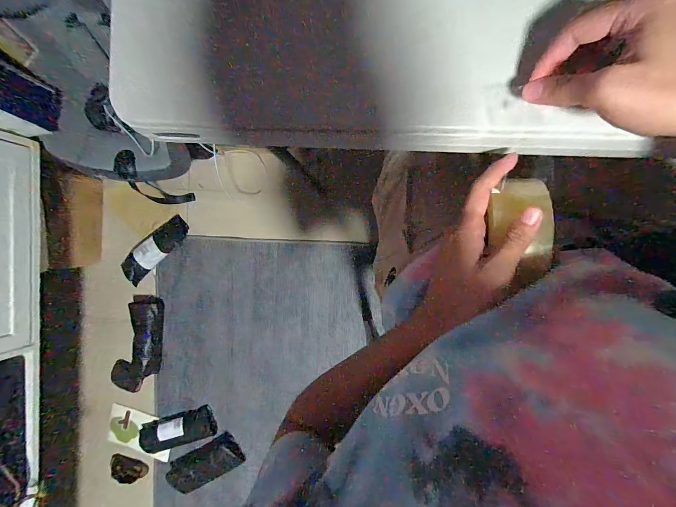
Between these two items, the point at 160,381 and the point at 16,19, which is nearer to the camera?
the point at 16,19

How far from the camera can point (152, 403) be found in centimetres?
120.0

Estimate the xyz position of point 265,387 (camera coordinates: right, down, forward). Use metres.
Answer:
(-0.258, 0.475, 1.093)

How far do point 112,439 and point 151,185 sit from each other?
3.401ft

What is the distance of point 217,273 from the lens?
1.13 metres

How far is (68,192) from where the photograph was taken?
0.99 metres

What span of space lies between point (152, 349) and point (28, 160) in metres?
0.71

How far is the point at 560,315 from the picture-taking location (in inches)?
9.64

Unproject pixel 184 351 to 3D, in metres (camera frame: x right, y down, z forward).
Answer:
(-0.569, 0.363, 1.136)

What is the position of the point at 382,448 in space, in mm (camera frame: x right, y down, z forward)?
(27, 121, 191)

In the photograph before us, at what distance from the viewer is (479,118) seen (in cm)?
27.8

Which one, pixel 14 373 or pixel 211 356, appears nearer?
pixel 14 373

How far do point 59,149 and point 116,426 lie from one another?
41.44 inches

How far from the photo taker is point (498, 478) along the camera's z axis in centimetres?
15.8

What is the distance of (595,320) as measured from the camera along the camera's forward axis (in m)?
0.24

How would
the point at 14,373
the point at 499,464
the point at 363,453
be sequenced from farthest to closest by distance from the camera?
the point at 14,373
the point at 363,453
the point at 499,464

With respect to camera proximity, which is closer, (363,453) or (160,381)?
(363,453)

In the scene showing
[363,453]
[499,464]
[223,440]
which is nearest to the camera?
[499,464]

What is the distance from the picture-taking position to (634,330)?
221 millimetres

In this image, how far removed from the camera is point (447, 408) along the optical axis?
19.5 cm

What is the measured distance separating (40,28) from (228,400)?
1250 mm

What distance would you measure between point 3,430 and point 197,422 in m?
0.51

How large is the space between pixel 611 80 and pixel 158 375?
1.41m
